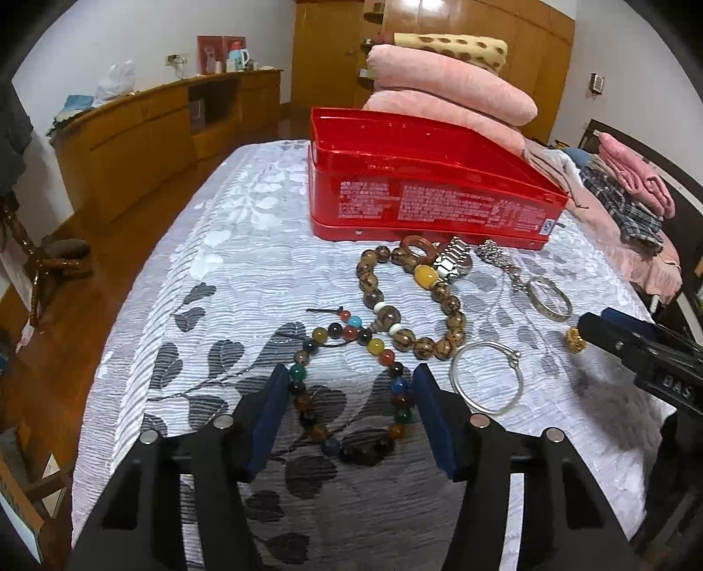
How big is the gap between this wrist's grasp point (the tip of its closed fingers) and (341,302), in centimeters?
4.2

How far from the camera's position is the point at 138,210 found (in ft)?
3.465

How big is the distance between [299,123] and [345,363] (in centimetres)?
295.5

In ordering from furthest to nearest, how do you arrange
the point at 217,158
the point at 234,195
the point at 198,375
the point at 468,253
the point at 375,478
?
the point at 217,158
the point at 234,195
the point at 468,253
the point at 198,375
the point at 375,478

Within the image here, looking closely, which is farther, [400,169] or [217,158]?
[217,158]

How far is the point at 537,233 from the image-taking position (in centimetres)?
21.6

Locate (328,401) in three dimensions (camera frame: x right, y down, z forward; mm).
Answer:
(-10, 46, 115)

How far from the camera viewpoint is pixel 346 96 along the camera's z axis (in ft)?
9.326

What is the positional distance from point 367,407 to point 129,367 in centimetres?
12.8

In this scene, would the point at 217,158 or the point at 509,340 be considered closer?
the point at 509,340

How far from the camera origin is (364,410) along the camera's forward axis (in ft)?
0.373

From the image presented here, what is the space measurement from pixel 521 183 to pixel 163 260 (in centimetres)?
28.5

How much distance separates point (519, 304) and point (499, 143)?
937 mm

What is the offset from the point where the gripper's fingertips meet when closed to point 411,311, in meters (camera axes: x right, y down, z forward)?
(0.036, -0.028, 0.026)

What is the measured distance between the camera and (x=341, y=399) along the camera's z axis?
11.6 centimetres

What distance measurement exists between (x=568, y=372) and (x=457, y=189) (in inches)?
6.00

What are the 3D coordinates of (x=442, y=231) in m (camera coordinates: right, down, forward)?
(0.071, -0.053, 0.199)

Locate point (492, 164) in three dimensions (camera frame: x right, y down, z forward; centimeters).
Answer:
(19.6, -18.8, 30.4)

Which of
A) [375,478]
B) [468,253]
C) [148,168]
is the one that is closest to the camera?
[375,478]

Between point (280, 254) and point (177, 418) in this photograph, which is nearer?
point (177, 418)

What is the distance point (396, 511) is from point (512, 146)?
43.91 inches

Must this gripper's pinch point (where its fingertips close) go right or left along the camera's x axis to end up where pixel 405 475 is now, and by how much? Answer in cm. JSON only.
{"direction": "right", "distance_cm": 2.3}

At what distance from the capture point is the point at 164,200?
1126 millimetres

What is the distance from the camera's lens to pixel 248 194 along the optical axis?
0.775ft

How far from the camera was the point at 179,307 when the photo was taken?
139 millimetres

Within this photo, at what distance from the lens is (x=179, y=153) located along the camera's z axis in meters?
1.224

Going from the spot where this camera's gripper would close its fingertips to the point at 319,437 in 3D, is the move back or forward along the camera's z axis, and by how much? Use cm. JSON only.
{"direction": "back", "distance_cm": 2.8}
